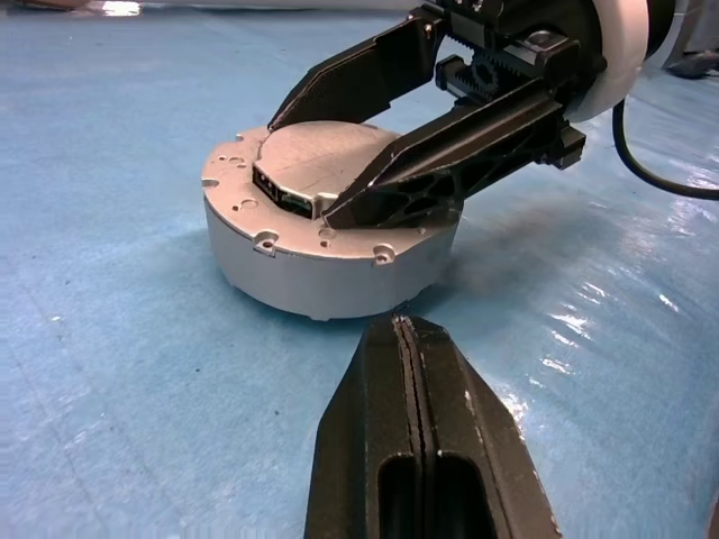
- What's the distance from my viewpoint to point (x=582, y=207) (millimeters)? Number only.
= 248
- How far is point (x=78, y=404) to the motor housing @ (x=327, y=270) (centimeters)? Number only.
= 7.2
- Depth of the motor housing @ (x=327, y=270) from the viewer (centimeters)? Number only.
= 12.4
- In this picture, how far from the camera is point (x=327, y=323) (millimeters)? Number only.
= 144
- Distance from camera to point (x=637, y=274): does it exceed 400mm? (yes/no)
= no
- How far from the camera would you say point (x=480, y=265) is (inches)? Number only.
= 7.3
